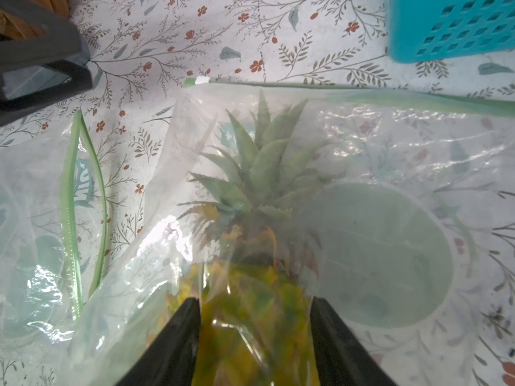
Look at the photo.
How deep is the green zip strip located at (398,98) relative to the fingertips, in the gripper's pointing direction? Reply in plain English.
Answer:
Approximately 14.6 cm.
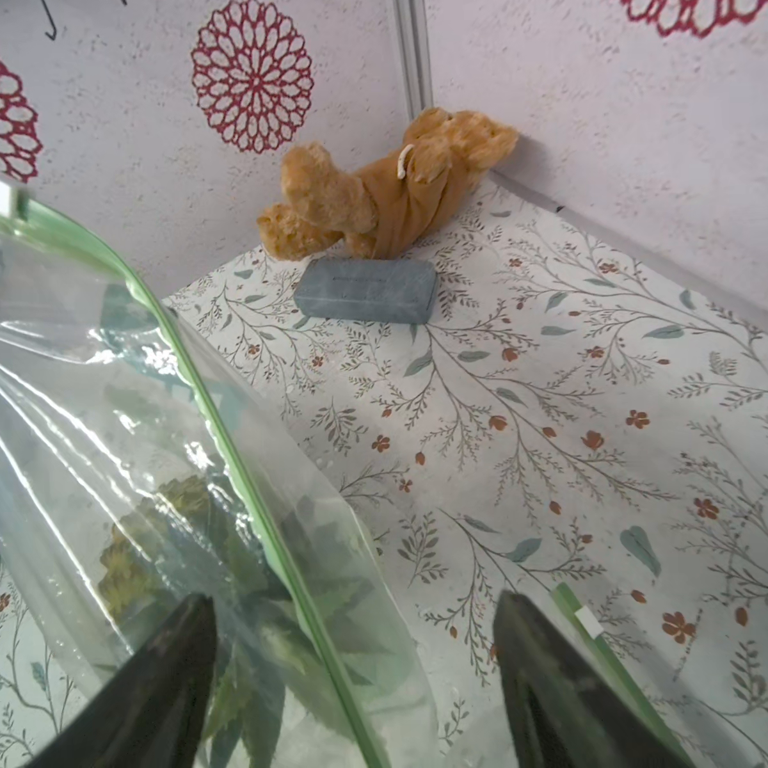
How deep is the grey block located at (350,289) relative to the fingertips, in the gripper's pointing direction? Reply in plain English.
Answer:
Approximately 41.7 cm.
